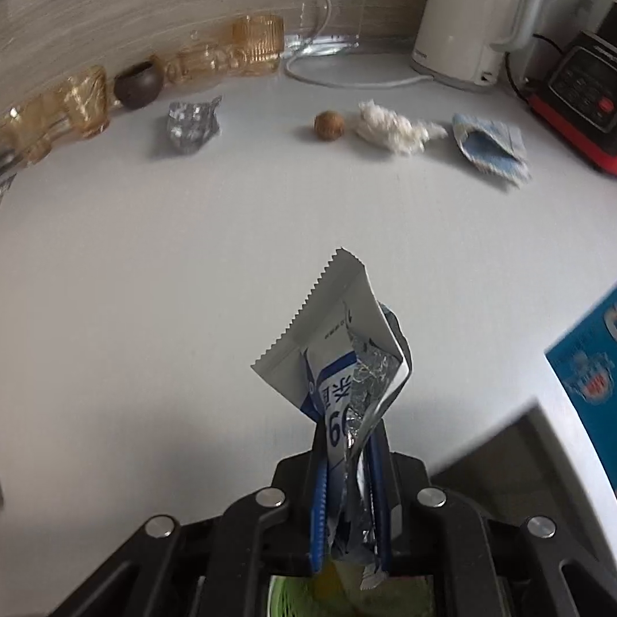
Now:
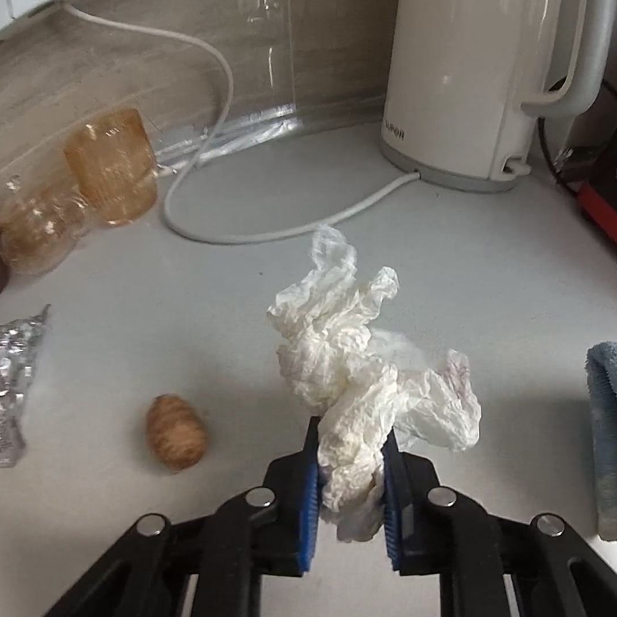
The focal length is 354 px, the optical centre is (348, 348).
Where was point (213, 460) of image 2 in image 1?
[343, 141]
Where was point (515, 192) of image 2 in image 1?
[489, 95]
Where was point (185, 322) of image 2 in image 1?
[318, 106]
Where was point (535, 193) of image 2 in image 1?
[502, 97]
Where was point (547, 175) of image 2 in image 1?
[511, 90]
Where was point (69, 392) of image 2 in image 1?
[244, 124]
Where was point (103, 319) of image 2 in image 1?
[261, 103]
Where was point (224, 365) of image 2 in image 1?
[343, 118]
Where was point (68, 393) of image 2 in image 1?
[243, 125]
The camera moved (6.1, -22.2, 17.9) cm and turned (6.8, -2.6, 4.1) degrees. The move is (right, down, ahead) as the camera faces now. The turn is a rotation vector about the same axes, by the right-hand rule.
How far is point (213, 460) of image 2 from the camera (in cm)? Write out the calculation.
Match in image 1: (343, 141)
Lens distortion: too large to triangulate
Estimated depth ~ 15.5 cm
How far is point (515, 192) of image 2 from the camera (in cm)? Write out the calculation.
Match in image 1: (489, 95)
Lens distortion: too large to triangulate
Estimated depth ~ 28.4 cm
